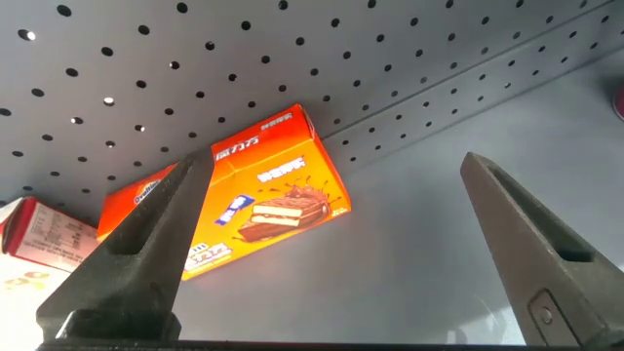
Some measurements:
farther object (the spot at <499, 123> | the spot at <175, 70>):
The spot at <499, 123>.
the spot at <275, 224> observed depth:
26.3 cm.
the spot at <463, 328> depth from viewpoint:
20.1 cm.
